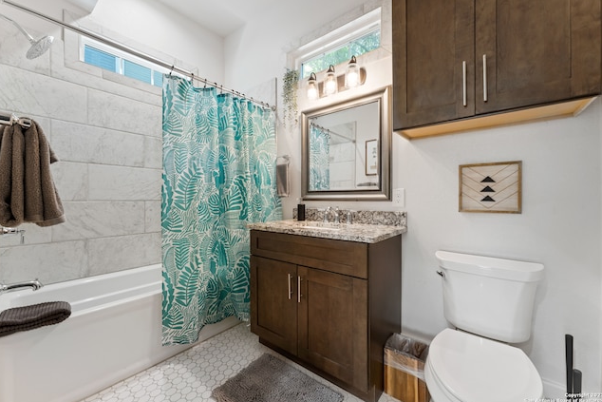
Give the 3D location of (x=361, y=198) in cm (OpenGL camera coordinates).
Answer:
(45, 2, -185)

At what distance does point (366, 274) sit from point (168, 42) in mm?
2749

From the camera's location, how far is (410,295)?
166 cm

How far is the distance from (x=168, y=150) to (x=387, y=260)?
1584 millimetres

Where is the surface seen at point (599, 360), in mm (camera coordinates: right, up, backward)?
(1399, -747, -1171)

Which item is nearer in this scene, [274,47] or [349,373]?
[349,373]

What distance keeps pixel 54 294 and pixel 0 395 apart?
2.39 feet

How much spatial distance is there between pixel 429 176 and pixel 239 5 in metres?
2.33

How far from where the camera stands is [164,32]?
2391 mm

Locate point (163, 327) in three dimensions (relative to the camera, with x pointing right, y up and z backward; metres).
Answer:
(-0.94, -0.86, -1.71)

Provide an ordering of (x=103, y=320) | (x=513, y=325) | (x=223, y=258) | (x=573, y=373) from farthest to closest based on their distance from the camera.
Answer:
(x=223, y=258) → (x=103, y=320) → (x=513, y=325) → (x=573, y=373)

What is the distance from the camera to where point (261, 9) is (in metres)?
2.41

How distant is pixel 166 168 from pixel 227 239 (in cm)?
72

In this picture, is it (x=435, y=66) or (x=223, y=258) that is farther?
(x=223, y=258)

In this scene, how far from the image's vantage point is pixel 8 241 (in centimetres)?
164

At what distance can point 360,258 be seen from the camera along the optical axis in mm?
1311

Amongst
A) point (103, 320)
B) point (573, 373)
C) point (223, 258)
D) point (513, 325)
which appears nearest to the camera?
point (573, 373)

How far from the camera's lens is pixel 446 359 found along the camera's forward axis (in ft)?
3.54

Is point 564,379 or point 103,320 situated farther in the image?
point 103,320

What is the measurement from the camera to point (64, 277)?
184cm

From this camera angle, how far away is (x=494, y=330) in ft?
4.00

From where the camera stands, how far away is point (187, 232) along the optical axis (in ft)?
5.84

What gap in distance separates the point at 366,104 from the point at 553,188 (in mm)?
1159
